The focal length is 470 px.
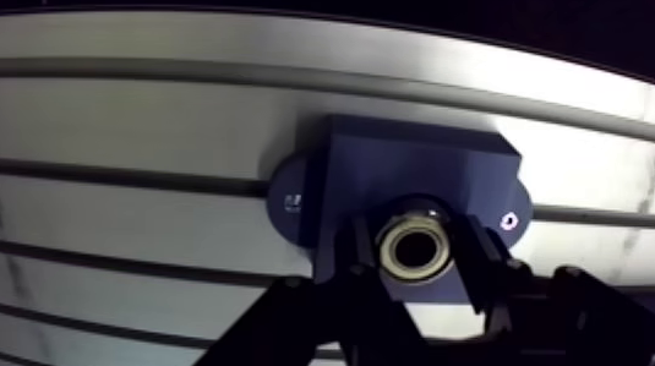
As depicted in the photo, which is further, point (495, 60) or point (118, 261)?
point (118, 261)

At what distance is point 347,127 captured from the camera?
17.4 cm

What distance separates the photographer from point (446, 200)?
0.18 m

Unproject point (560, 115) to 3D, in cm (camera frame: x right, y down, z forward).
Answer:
(10.6, -3.1, 19.4)

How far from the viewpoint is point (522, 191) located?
0.648 feet

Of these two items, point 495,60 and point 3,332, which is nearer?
point 495,60

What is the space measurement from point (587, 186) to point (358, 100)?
0.12 m

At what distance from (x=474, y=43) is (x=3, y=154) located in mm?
220

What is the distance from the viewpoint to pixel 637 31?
176 millimetres

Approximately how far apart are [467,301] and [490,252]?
0.07m

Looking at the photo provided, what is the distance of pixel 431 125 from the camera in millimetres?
189

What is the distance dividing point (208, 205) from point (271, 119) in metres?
0.05

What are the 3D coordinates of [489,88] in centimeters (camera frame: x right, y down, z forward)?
(6.7, -3.9, 18.3)

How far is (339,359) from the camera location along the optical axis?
0.25 metres

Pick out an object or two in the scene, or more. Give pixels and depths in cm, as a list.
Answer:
- blue housing (416,162): 17.2 cm

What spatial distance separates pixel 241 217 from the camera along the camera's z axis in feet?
0.68

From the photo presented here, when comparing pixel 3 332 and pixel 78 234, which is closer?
pixel 78 234

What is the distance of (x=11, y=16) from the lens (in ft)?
0.53
